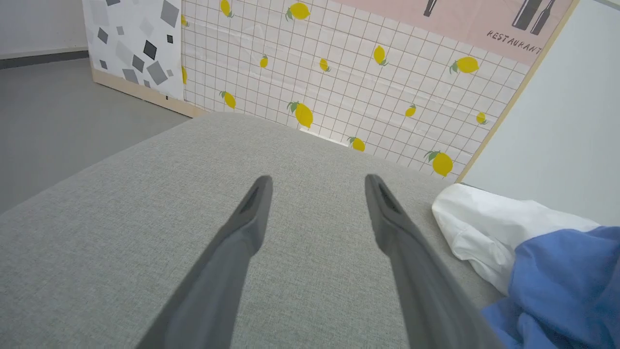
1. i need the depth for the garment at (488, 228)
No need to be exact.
Approximately 27 cm.
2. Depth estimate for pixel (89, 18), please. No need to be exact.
Approximately 104 cm.
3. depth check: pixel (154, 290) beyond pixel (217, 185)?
No.
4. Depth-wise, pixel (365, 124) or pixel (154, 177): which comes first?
Pixel (154, 177).
